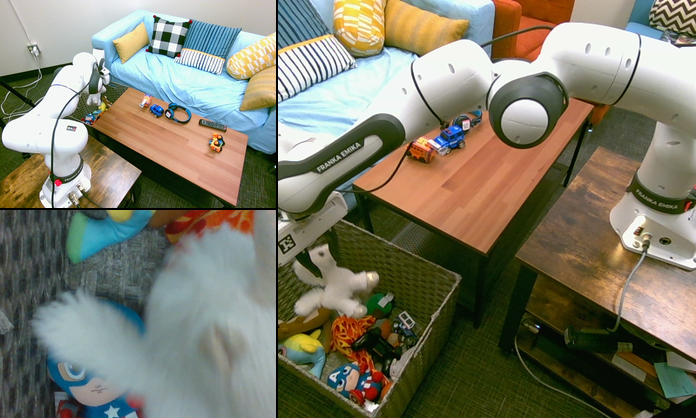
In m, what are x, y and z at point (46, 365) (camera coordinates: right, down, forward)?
(-0.088, 0.050, 0.536)

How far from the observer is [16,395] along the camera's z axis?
472mm

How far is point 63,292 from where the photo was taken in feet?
1.835

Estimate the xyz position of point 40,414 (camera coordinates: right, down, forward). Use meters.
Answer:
(-0.093, 0.096, 0.538)

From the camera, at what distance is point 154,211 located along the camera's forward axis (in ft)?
1.661

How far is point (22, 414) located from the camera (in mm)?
491

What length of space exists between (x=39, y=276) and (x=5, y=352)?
8.6 centimetres

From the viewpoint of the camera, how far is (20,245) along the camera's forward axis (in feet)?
1.474

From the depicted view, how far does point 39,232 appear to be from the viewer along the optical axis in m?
0.485

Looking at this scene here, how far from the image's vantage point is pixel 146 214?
499 mm

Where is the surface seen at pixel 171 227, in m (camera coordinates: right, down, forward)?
(0.031, -0.082, 0.525)

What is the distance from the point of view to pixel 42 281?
50.4 cm

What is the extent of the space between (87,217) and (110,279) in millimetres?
66

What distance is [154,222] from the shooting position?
0.520 meters
